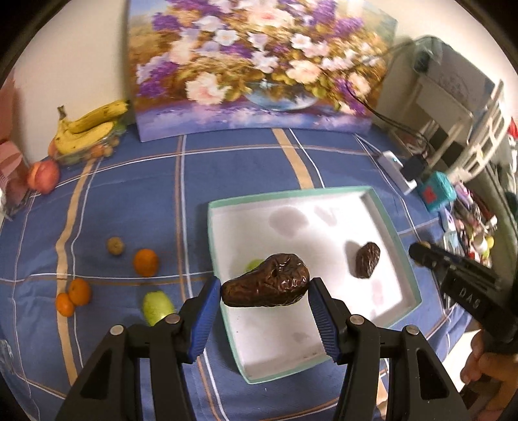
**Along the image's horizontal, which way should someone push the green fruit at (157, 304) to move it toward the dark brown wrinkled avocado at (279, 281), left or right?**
right

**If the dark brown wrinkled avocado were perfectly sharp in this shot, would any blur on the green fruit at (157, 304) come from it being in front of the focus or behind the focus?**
behind the focus

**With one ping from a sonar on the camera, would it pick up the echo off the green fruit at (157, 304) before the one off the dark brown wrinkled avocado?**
no

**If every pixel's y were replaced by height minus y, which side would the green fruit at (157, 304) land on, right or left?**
left

